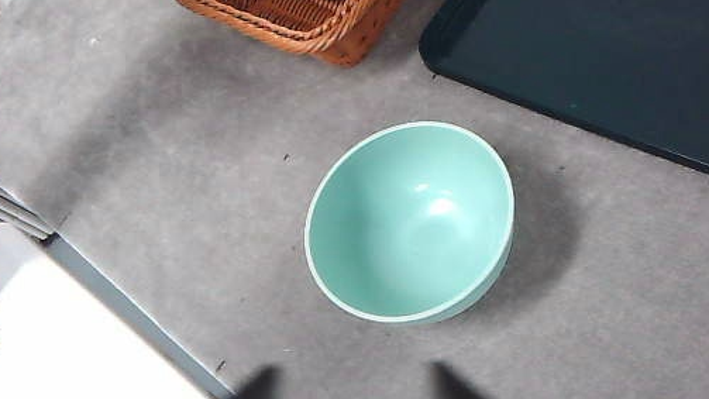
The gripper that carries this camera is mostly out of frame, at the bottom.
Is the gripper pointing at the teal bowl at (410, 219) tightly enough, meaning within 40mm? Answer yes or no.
no

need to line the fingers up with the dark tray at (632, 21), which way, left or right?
right

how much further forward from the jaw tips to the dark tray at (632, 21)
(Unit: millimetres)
about 312mm

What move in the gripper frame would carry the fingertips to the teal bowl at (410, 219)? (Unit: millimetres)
37mm right / 64mm down / 265mm forward

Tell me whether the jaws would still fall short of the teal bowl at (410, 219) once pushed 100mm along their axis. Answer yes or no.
yes

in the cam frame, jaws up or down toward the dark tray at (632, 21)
up

